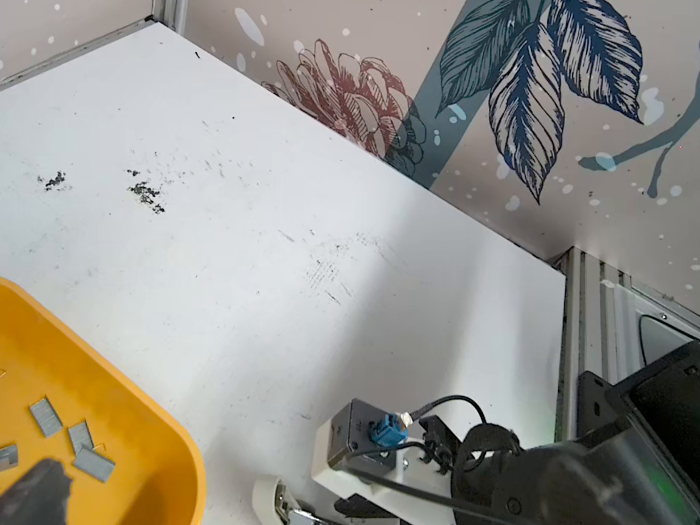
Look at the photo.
### Estimate the camera's range to the point at (589, 151).
64.7 centimetres

### Along the viewing direction, how far away is the white stapler @ (299, 516)?
37.3 centimetres

### Can you tell how far the table @ (147, 194) is from the camera?
50.6 centimetres

### Along the viewing direction, how far away is the yellow tray @ (154, 454)?
35.3 centimetres

### Guess how far the point at (524, 92) is from the lens.
62.4 centimetres

### Estimate the camera's range to the point at (232, 168).
57.9 centimetres

